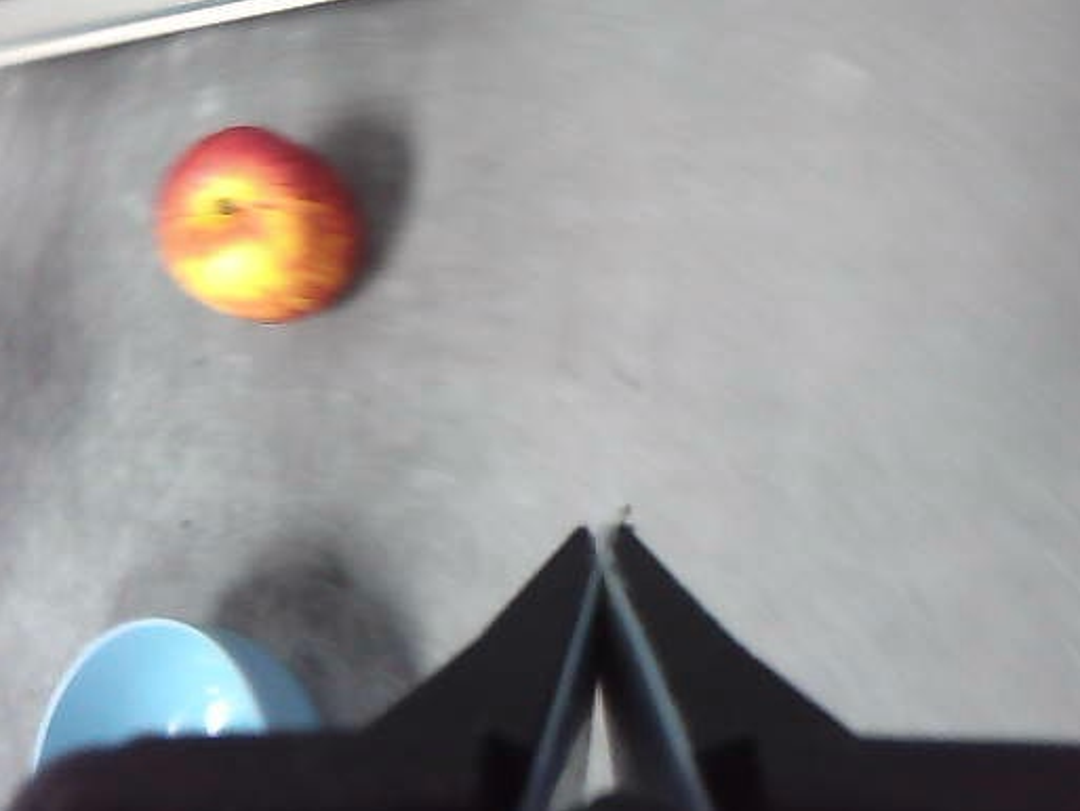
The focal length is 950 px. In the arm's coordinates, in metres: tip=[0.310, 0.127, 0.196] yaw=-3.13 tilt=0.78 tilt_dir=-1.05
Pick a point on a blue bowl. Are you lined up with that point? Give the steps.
Blue bowl: at (156, 675)
Going straight down, the gripper lands at: (855, 607)
Error right in the image ≈ -0.264 m
Error up in the image ≈ -0.025 m
Image right, in the arm's axes = (cos(yaw), sin(yaw)) = (cos(-3.13), sin(-3.13)) = (-1.000, -0.012)
Image up, in the arm's axes = (-sin(yaw), cos(yaw)) = (0.012, -1.000)
Move = error right × image right + error up × image up = -0.264 × (-1.000, -0.012) + (-0.025) × (0.012, -1.000) = (0.264, 0.028) m
New position = tip + move = (0.310, 0.127) + (0.264, 0.028) = (0.574, 0.155) m
Distance to move = √(0.264² + 0.028²) = 0.265 m
Lined up (within 0.02 m)? 0.265 ≥ 0.02, so no
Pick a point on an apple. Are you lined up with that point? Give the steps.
Apple: at (260, 230)
Going straight down, the gripper lands at: (855, 607)
Error right in the image ≈ -0.198 m
Error up in the image ≈ 0.134 m
Image right, in the arm's axes = (cos(yaw), sin(yaw)) = (cos(-3.13), sin(-3.13)) = (-1.000, -0.012)
Image up, in the arm's axes = (-sin(yaw), cos(yaw)) = (0.012, -1.000)
Move = error right × image right + error up × image up = -0.198 × (-1.000, -0.012) + 0.134 × (0.012, -1.000) = (0.200, -0.132) m
New position = tip + move = (0.310, 0.127) + (0.200, -0.132) = (0.510, -0.005) m
Distance to move = √(0.200² + (-0.132)²) = 0.240 m
Lined up (within 0.02 m)? 0.240 ≥ 0.02, so no
